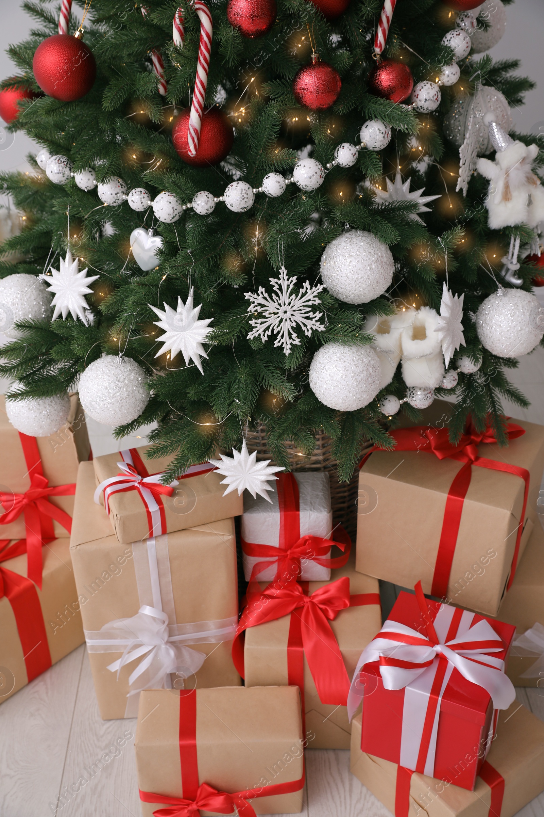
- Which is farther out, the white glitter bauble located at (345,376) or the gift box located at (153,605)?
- The gift box
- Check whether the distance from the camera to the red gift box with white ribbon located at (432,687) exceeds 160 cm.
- No
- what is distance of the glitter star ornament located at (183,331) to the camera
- 102.8 cm
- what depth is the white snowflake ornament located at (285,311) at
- 105.0 cm
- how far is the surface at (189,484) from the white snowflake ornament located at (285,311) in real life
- 30.3 cm
